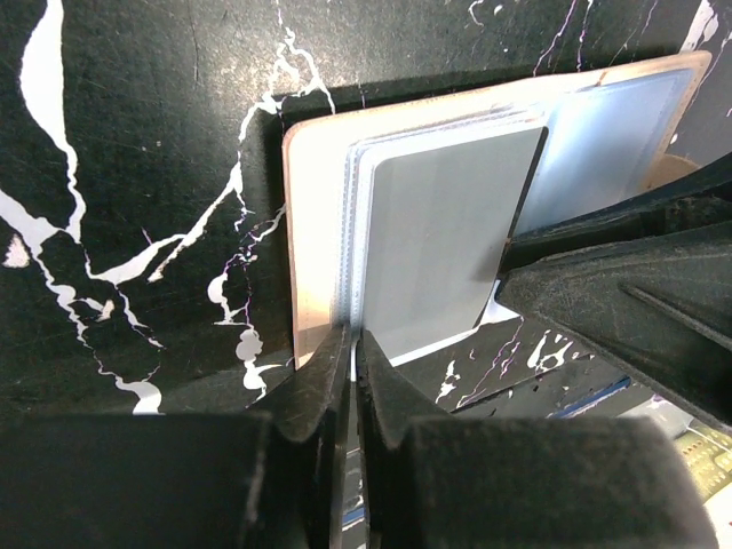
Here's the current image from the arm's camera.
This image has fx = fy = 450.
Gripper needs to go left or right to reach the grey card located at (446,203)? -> From what I can see, right.
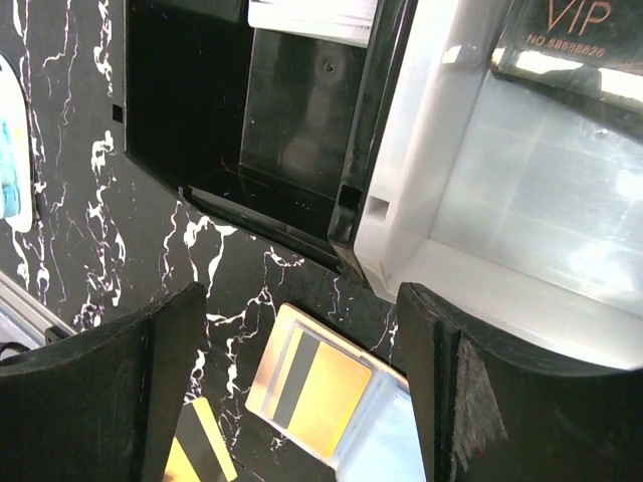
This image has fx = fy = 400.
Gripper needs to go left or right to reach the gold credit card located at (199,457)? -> From what I can see, left.
